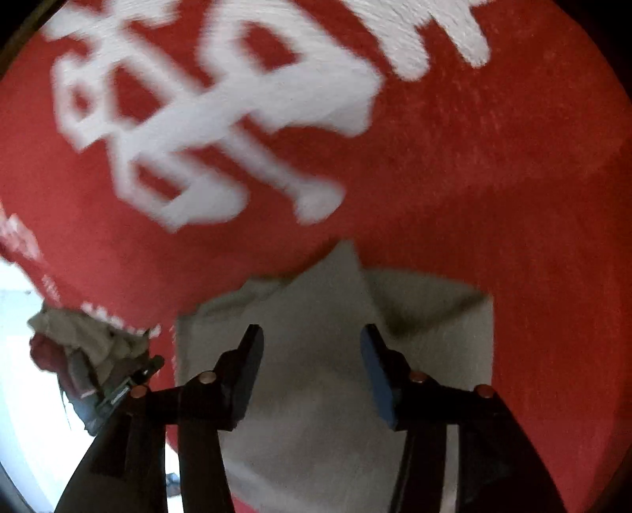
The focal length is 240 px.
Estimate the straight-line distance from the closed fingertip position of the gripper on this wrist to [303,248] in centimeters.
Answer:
6.2

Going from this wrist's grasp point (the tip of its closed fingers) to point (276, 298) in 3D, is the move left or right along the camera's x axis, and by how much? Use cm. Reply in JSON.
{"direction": "left", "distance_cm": 3.1}

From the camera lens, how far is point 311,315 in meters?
0.179

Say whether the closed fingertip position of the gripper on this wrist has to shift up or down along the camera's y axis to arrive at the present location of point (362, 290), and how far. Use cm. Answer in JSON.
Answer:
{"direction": "up", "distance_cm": 2.3}

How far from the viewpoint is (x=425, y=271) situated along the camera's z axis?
13.7 centimetres

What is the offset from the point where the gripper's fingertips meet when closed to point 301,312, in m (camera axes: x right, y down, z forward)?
(-0.008, -0.003, 0.058)

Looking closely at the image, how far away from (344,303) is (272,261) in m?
0.062

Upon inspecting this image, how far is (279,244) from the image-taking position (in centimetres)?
15.8

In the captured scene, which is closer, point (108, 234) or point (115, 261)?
point (108, 234)

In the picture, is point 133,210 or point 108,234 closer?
point 133,210

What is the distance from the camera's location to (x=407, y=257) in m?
0.144

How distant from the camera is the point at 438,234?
13.3 cm

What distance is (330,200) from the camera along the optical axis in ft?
0.378

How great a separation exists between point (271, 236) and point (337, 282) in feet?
0.181

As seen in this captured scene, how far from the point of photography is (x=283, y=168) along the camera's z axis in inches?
3.65

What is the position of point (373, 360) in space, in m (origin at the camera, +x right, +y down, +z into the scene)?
(0.027, 0.039, 0.096)

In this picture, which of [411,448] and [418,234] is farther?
[418,234]

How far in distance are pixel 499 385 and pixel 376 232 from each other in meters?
0.125

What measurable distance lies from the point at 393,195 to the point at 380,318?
0.073m

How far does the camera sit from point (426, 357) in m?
0.115

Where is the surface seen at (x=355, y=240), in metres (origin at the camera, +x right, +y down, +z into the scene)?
(0.029, -0.018, 0.156)

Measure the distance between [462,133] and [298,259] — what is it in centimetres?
13.7

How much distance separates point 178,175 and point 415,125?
99mm

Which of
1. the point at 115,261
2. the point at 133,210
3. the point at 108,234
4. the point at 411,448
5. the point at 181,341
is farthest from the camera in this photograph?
the point at 181,341

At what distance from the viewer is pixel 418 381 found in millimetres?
76

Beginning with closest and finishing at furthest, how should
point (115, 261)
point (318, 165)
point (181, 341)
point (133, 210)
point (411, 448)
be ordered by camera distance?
1. point (411, 448)
2. point (318, 165)
3. point (133, 210)
4. point (115, 261)
5. point (181, 341)

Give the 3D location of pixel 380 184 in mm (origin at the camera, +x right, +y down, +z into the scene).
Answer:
(32, -39, 103)
